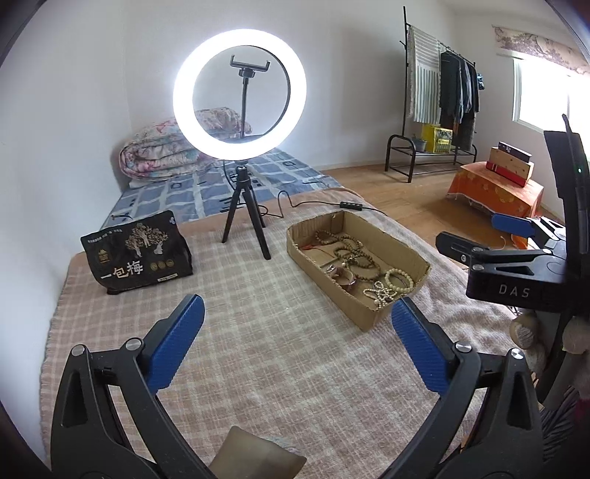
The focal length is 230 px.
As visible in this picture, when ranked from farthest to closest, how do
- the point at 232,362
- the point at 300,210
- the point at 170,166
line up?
the point at 170,166 → the point at 300,210 → the point at 232,362

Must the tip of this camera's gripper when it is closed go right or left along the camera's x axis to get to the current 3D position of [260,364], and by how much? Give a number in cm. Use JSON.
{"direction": "left", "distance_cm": 5.1}

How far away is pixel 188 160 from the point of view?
1.073 m

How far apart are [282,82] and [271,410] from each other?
186.3 centimetres

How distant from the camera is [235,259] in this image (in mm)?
490

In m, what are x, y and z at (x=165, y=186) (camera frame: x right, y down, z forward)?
(-0.639, -0.226, 0.967)

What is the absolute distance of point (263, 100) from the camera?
59.24 inches

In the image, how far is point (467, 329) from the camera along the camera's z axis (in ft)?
0.954

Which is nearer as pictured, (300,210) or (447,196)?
(300,210)

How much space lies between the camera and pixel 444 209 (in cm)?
137.0

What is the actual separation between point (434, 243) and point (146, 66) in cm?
211.6

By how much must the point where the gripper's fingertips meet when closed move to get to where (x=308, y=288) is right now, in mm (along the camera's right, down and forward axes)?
(23, 69, 281)

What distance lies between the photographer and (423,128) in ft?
5.946

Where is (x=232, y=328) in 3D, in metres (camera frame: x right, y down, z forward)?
(-0.104, 0.158, 0.337)

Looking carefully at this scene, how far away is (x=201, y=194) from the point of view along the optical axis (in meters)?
0.848

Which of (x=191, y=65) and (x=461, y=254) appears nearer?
(x=461, y=254)

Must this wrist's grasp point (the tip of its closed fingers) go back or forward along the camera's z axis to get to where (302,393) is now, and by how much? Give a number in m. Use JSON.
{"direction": "forward", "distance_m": 0.117}

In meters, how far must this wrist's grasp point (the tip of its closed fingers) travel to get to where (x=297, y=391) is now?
0.215

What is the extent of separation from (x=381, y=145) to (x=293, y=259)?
2.115 m

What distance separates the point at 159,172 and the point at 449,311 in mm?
1294

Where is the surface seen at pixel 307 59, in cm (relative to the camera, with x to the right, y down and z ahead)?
(9.4, -137.1, 142.5)

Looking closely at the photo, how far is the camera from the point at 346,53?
4.864ft

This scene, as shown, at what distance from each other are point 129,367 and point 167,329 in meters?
0.026

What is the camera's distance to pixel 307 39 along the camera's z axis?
4.342 ft

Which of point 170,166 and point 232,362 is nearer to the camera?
point 232,362

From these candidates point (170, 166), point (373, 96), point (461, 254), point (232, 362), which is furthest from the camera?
point (373, 96)

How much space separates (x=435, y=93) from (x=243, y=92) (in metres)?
2.172
